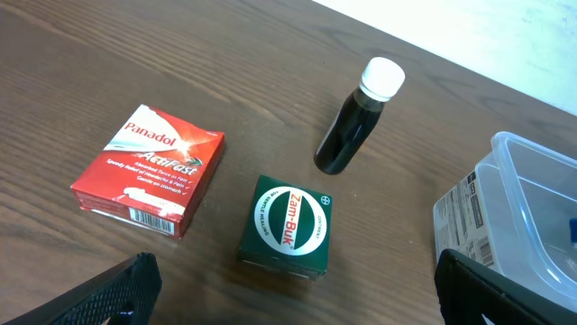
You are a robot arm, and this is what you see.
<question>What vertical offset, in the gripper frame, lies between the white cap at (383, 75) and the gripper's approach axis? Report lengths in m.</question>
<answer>0.035m up</answer>
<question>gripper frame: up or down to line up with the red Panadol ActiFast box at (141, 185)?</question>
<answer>Down</answer>
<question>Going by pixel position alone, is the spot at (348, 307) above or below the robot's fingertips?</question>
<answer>Below</answer>
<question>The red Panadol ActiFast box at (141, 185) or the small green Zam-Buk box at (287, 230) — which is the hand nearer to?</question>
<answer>The small green Zam-Buk box</answer>
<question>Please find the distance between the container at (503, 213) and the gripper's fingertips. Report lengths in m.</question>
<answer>0.197m</answer>
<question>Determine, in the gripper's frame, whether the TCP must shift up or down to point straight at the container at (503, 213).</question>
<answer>Down</answer>
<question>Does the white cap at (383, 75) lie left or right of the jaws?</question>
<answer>Right</answer>
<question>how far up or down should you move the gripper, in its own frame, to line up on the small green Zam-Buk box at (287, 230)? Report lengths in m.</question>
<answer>0.064m down</answer>
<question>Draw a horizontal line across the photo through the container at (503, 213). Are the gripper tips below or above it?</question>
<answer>Below</answer>
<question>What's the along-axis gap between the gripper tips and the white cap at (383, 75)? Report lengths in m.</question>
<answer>0.154m</answer>
